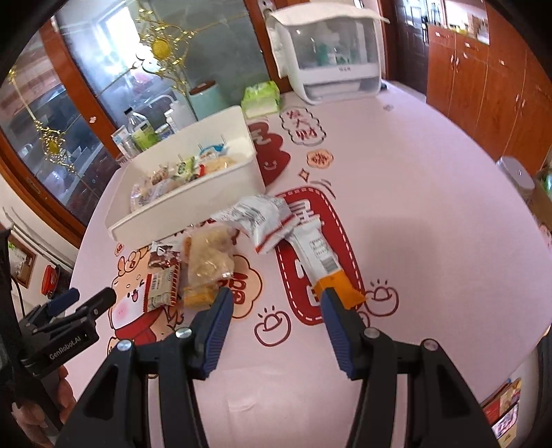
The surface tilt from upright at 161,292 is 79°.
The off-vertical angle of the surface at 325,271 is 86°.
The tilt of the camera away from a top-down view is 38°.
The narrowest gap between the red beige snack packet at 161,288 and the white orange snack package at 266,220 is 8.8 cm.
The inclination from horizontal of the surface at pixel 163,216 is 86°.
